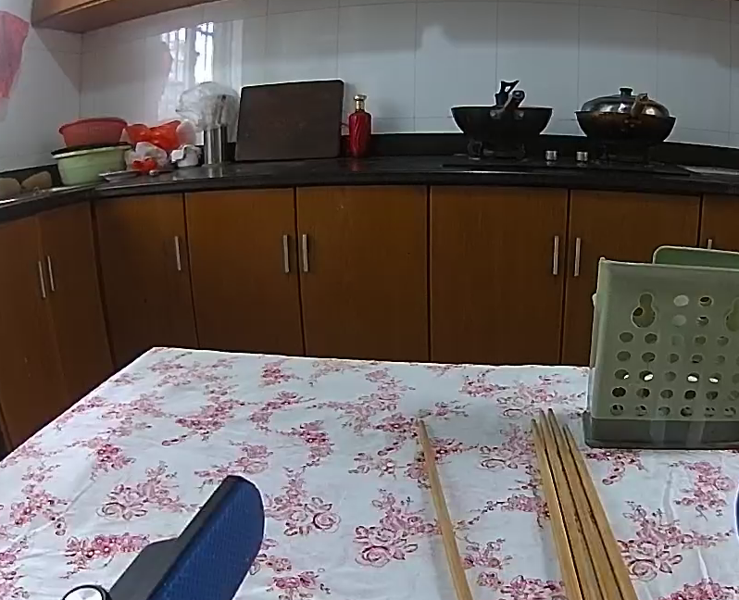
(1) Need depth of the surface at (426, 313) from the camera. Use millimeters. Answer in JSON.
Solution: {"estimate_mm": 1591}
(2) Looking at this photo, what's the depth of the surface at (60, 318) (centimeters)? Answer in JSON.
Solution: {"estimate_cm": 160.6}
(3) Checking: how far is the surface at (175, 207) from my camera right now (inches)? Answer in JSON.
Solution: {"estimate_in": 65.9}
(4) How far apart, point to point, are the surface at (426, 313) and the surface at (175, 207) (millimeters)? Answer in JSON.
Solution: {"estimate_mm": 830}
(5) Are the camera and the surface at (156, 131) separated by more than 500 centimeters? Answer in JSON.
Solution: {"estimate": false}
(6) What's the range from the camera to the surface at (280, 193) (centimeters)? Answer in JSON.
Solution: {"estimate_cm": 158.9}
